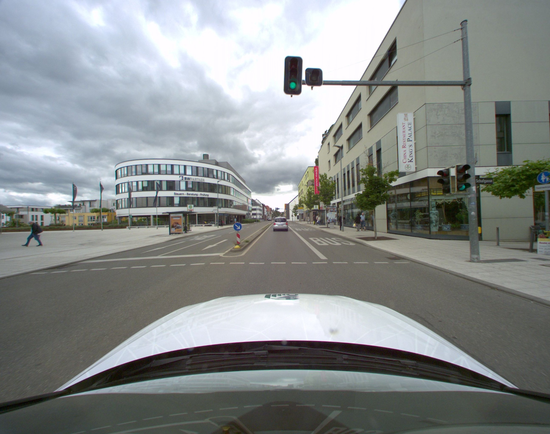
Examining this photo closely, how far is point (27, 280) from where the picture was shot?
6.10 meters

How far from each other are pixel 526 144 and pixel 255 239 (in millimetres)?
17080

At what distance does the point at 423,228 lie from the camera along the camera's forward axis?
1405cm

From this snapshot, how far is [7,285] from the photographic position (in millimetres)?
5664

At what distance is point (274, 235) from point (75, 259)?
12050 millimetres

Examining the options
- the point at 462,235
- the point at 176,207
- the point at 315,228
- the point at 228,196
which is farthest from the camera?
the point at 228,196

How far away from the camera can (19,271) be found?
7246 mm

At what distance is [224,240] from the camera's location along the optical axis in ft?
47.7

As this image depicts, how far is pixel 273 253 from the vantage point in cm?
861

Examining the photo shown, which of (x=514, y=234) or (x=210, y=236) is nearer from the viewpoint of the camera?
(x=514, y=234)

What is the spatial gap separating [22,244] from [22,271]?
50.1 ft

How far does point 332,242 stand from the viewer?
12166mm

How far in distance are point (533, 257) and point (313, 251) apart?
7013 mm

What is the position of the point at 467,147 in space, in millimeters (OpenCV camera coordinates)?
(6042, -2152, 6572)

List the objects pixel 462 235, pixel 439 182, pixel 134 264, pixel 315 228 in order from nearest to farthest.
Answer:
1. pixel 439 182
2. pixel 134 264
3. pixel 462 235
4. pixel 315 228

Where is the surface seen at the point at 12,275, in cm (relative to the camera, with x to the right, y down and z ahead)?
(-867, 193, 670)

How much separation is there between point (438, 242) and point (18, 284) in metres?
15.8

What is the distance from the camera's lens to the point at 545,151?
11.9 metres

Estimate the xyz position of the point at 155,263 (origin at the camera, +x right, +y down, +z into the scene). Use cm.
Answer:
(-460, 174, 766)

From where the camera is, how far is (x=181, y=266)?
674 cm

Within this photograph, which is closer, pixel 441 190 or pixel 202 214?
pixel 441 190

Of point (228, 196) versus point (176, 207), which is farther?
point (228, 196)

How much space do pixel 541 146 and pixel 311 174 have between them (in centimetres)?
4834
